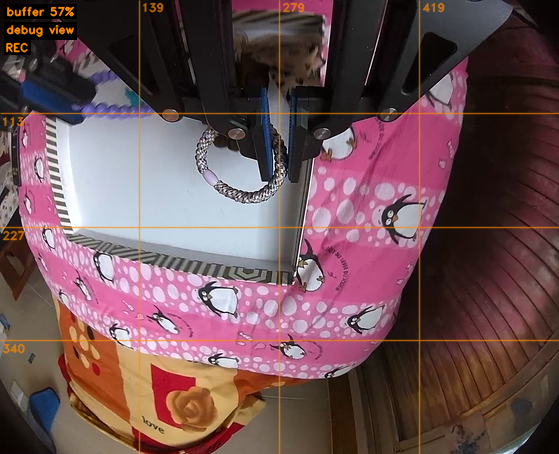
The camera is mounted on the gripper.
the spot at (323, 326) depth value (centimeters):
24.5
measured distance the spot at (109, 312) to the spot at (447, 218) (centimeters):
62.5
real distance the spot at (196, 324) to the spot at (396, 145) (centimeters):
32.1
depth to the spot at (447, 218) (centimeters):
30.9
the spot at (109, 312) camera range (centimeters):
26.0
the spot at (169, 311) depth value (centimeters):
25.5
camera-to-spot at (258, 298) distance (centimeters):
24.5
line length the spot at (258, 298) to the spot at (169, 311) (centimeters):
13.3
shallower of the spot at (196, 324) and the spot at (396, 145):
spot at (396, 145)
